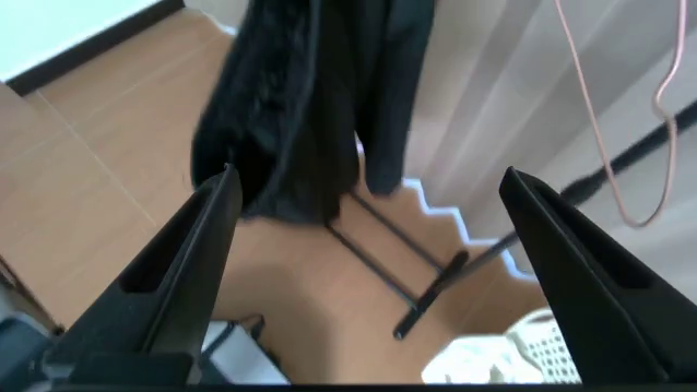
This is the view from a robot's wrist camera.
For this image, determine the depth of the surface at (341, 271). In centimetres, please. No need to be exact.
around 128 cm
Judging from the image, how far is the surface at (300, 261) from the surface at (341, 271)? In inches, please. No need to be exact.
around 6 in
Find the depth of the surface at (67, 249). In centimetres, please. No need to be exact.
around 125 cm
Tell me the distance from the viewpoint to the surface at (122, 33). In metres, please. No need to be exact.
around 1.64 m
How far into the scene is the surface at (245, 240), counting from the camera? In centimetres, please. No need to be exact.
around 131 cm
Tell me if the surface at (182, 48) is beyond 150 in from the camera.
nope
